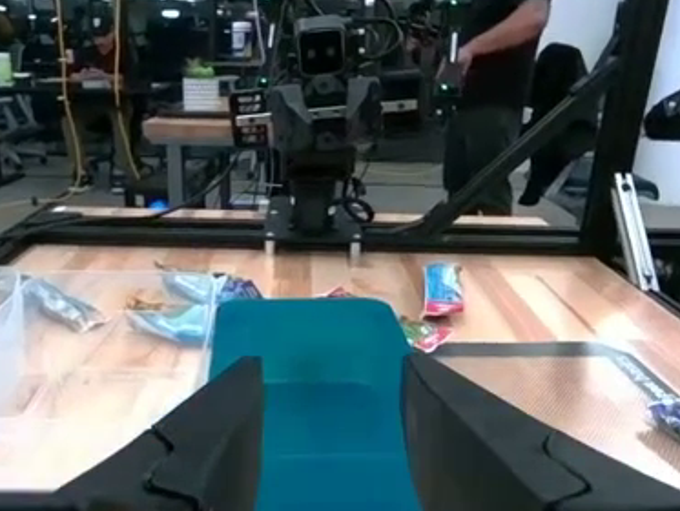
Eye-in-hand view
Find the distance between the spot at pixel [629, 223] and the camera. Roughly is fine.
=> ~718 mm
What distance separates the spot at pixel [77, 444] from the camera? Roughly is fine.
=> ~361 mm
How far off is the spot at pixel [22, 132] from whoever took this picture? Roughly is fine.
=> ~3859 mm
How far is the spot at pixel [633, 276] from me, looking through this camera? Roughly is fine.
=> ~696 mm
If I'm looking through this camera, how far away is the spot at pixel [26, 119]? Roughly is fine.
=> ~3876 mm
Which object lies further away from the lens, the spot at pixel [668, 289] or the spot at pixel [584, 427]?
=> the spot at pixel [668, 289]
